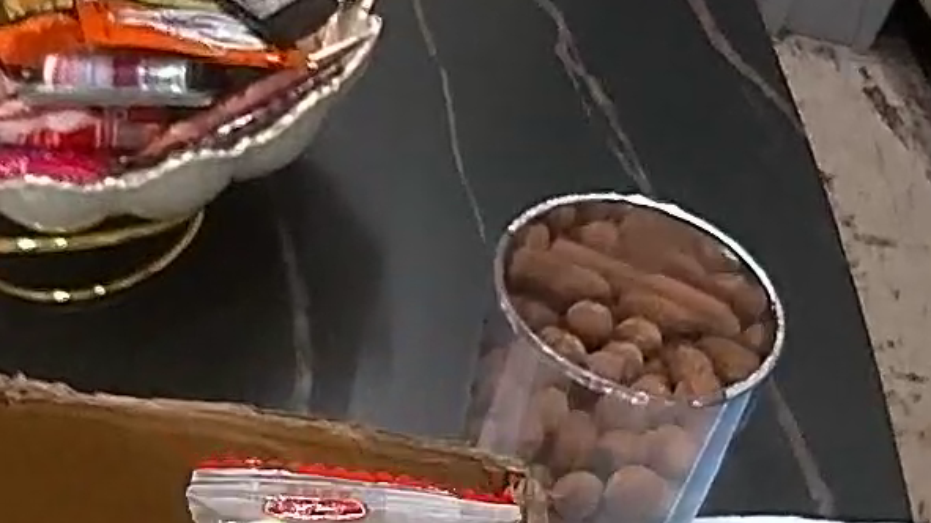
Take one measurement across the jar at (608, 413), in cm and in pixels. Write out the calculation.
True size ~ 8.6 cm
Edges: (480, 344), (716, 471)
Size in the image = sqrt((716 - 480)**2 + (471 - 344)**2) = 268 px
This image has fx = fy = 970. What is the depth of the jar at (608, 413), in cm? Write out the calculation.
Depth = focal length * true size / size in the image = 970 * 8.6 / 268 = 31.1 cm
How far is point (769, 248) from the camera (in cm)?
51.7
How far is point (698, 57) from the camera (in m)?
0.643
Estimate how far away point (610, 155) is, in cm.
56.1
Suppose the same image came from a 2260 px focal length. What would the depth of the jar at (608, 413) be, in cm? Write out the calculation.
Depth = focal length * true size / size in the image = 2260 * 8.6 / 268 = 72.5 cm
